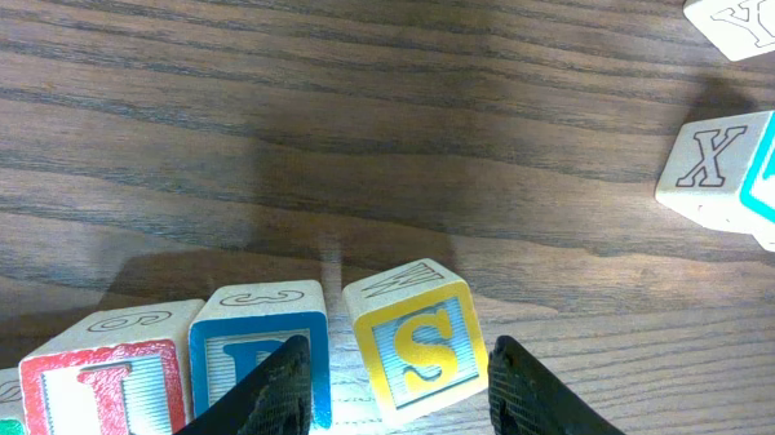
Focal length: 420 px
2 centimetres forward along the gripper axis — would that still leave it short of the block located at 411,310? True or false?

False

